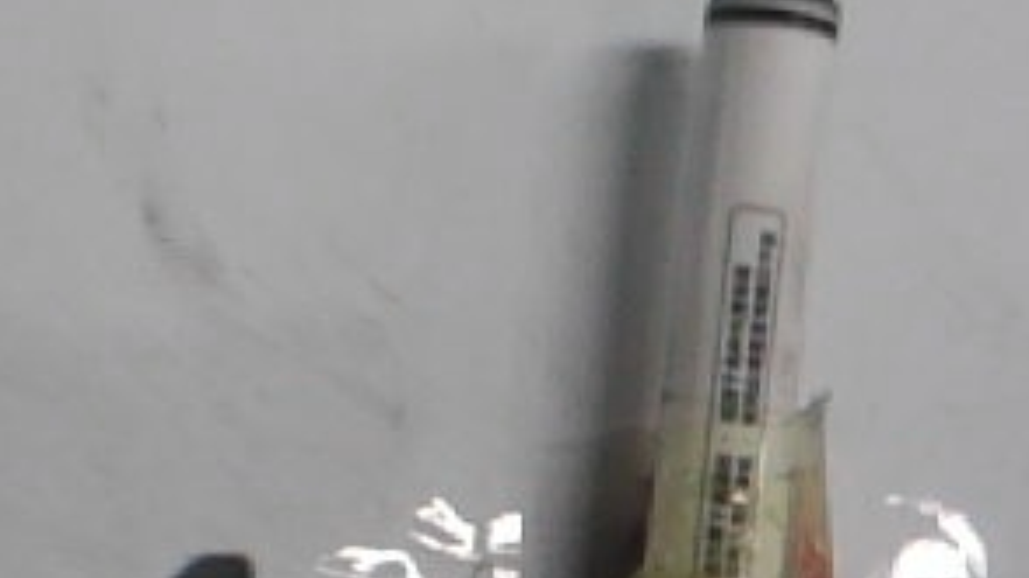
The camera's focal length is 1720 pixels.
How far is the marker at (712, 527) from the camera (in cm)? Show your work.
True size ≈ 1.5 cm
Edges: (648, 520), (784, 535)
Apparent size = √((784 − 648)² + (535 − 520)²) = 137 px
Depth = focal length × true size / apparent size = 1720 × 1.5 / 137 = 18.8 cm
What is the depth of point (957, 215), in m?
0.222
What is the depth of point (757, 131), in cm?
18.8
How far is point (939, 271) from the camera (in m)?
0.221
